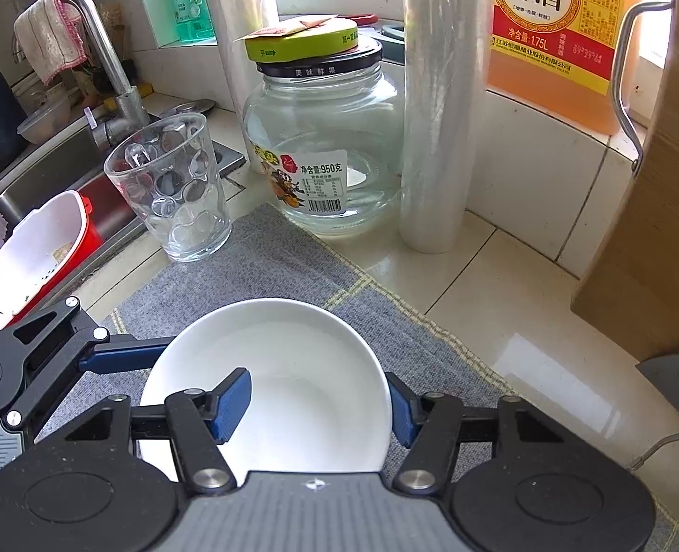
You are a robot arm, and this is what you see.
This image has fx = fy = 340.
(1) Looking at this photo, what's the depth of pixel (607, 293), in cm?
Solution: The camera is 13.2 centimetres from pixel (607, 293).
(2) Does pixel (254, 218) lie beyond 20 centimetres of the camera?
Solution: yes
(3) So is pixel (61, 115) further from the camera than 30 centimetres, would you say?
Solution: yes
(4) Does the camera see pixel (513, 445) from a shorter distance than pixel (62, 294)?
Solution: yes
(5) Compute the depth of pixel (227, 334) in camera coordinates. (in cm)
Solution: That's 14.8 centimetres.
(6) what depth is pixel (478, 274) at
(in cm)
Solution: About 23.7 centimetres.
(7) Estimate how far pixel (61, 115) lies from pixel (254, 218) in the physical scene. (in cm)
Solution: 76.8 centimetres or so.
